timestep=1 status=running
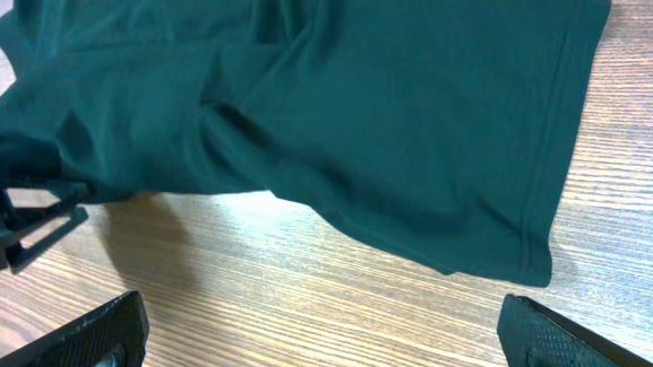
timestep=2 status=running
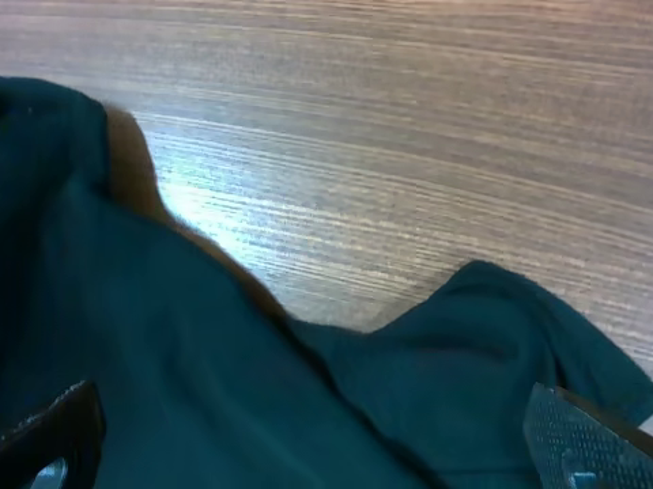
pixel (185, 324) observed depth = 239 millimetres
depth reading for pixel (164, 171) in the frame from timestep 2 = 272 millimetres
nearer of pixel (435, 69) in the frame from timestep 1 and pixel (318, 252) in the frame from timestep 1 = pixel (435, 69) in the frame from timestep 1
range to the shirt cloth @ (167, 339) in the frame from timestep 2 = 241 millimetres
